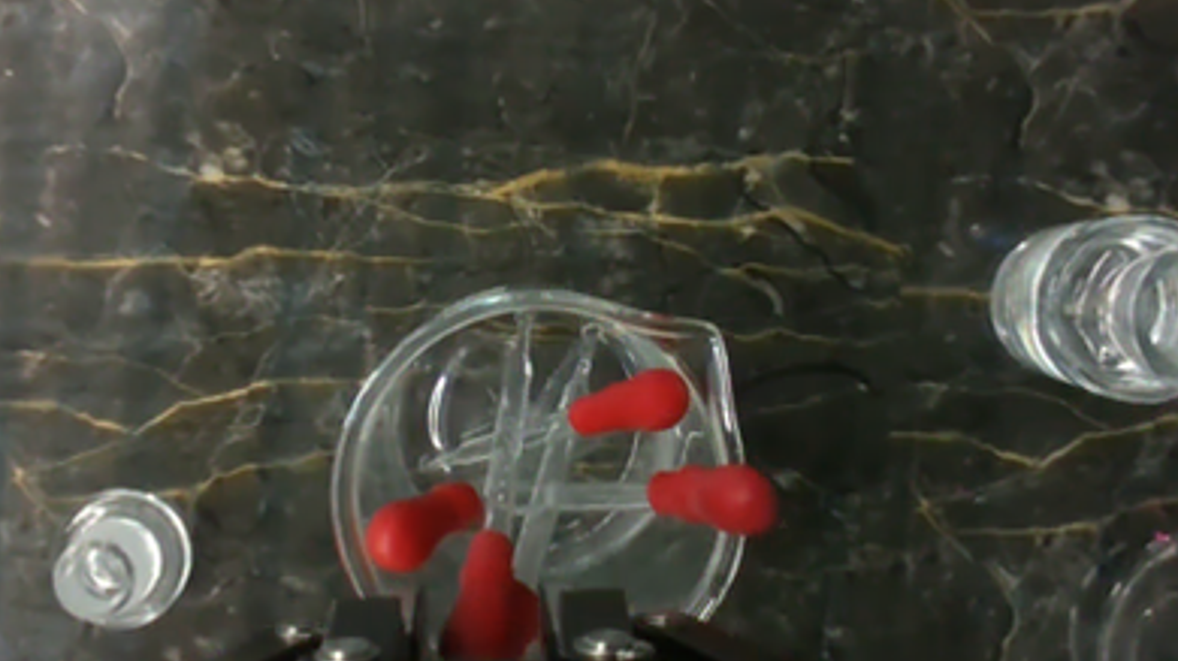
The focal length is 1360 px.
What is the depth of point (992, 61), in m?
0.39
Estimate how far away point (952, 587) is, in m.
0.39
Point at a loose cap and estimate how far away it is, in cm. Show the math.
Position in the image: (119, 559)
Endpoints: (103, 624), (147, 493)
Size in the image = √((147 − 103)² + (624 − 493)²) = 138 px
Actual size ≈ 3.7 cm
Depth = focal length × actual size ÷ size in the image = 1360 × 3.7 ÷ 138 = 36.5 cm
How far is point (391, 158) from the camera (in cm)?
38.4
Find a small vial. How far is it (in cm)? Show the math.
Position in the image: (1137, 306)
Endpoints: (1134, 215), (1134, 402)
Size in the image = 402 − 215 = 187 px
Actual size ≈ 4.4 cm
Depth = focal length × actual size ÷ size in the image = 1360 × 4.4 ÷ 187 = 32.0 cm
